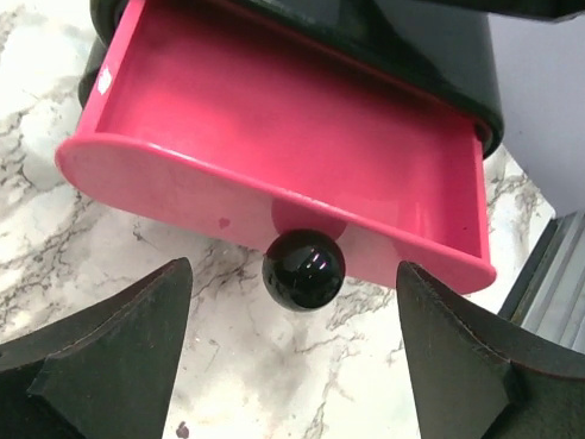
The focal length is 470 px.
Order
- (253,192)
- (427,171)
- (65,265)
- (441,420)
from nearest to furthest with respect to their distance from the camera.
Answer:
1. (441,420)
2. (253,192)
3. (427,171)
4. (65,265)

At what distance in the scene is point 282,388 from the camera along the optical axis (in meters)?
0.314

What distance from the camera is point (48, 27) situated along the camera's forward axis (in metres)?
0.326

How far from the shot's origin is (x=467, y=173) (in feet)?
0.752

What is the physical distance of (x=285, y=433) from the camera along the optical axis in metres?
0.305

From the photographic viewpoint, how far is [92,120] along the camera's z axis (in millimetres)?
144

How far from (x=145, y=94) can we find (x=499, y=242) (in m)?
0.400

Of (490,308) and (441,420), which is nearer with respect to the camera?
(441,420)

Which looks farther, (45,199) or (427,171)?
(45,199)

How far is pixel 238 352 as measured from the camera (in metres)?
0.309

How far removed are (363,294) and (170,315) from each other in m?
0.258

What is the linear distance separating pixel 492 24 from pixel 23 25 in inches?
17.55

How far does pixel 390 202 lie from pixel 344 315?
14.9 centimetres

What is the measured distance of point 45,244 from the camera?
27.9 centimetres

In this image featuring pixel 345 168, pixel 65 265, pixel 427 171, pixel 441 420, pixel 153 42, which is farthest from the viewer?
pixel 65 265

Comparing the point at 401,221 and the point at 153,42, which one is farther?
the point at 401,221

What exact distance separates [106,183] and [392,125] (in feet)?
0.491

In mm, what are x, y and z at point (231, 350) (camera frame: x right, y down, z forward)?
(-40, 85, 307)

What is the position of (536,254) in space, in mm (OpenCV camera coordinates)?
(268, 38, 497)

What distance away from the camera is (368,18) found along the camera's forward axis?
0.190m

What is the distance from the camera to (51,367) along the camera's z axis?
7.4 cm

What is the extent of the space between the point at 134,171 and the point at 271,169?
0.218 ft

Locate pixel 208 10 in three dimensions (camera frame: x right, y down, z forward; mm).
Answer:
(-38, -94, 209)
